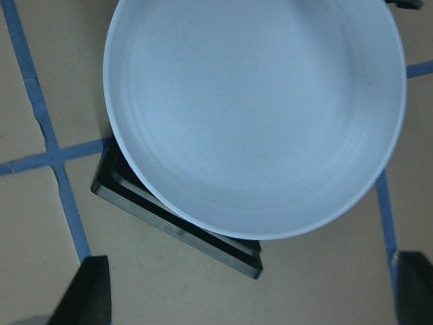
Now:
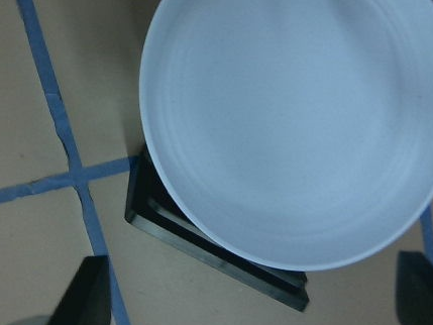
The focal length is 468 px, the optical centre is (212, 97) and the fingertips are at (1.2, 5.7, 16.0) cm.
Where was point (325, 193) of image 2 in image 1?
[283, 170]
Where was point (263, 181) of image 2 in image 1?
[225, 160]
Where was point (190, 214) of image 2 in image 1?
[153, 189]
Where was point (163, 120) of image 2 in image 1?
[128, 102]
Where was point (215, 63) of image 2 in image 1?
[177, 51]
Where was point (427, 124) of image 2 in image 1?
[376, 107]
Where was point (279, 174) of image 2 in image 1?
[239, 153]
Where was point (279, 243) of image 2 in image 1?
[236, 216]
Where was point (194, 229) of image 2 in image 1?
[157, 202]
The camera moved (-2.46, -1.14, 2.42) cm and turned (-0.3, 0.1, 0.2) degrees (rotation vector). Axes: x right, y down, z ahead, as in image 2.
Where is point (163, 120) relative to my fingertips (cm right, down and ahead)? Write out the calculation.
Match in image 1: (128, 102)
Lens distortion: small
With the camera's turn undone = (128, 102) rotated by (0.3, -0.1, -0.2) degrees = (127, 100)
Parallax in x = 127 - 163 = -36 px
Pixels from centre = 127 - 212 = -85 px
Depth = (focal length × move right - pixels from centre × move ahead) / parallax = (468 × (-2.46) - (-85) × 2.42) / (-36) = (-1151.28 - (-205.7)) / (-36) = -945.58 / (-36) = 26.3 cm
Right of the camera = (x - centre x) × depth / focal length = (163 - 212) × 26.3 / 468 = -2.8 cm
Down from the camera = (y - centre y) × depth / focal length = (120 - 97) × 26.3 / 468 = 1.3 cm
From the fingertips = (right, down, depth) - fingertips = (-2.8, 1.3, 26.3) - (1.2, 5.7, 16.0) = (-4.0, -4.4, 10.3) cm
Between the fingers? no
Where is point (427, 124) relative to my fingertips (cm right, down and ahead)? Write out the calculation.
Match in image 1: (376, 107)
Lens distortion: small
With the camera's turn undone = (376, 107) rotated by (0.3, -0.1, -0.2) degrees = (375, 104)
Parallax in x = 375 - 427 = -52 px
Pixels from centre = 375 - 212 = 163 px
Depth = (focal length × move right - pixels from centre × move ahead) / parallax = (468 × (-2.46) - 163 × 2.42) / (-52) = (-1151.28 - 394.46) / (-52) = -1545.74 / (-52) = 29.7 cm
Right of the camera = (x - centre x) × depth / focal length = (427 - 212) × 29.7 / 468 = 13.6 cm
Down from the camera = (y - centre y) × depth / focal length = (124 - 97) × 29.7 / 468 = 1.7 cm
From the fingertips = (right, down, depth) - fingertips = (13.6, 1.7, 29.7) - (1.2, 5.7, 16.0) = (12.4, -4.0, 13.7) cm
Between the fingers? no
